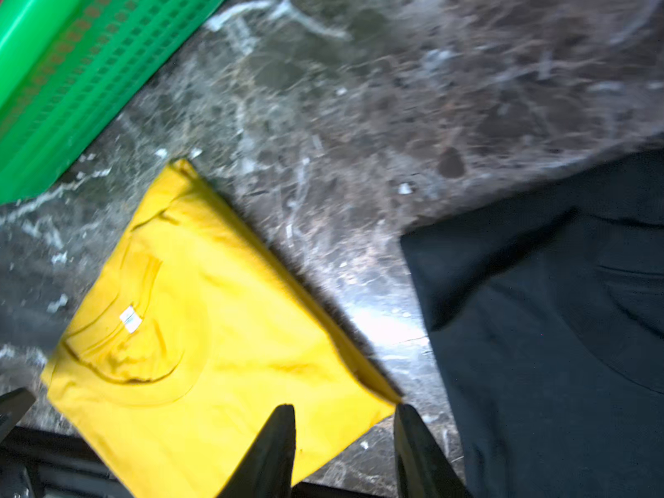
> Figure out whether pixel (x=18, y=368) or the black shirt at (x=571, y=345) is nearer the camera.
the black shirt at (x=571, y=345)
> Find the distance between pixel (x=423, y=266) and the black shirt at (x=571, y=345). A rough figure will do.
about 4 in
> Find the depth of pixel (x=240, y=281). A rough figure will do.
about 8 in
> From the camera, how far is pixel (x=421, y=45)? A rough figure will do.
about 6 in
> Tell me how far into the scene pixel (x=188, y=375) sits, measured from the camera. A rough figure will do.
about 9 in
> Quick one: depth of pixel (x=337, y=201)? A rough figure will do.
about 7 in
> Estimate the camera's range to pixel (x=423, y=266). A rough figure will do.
about 7 in
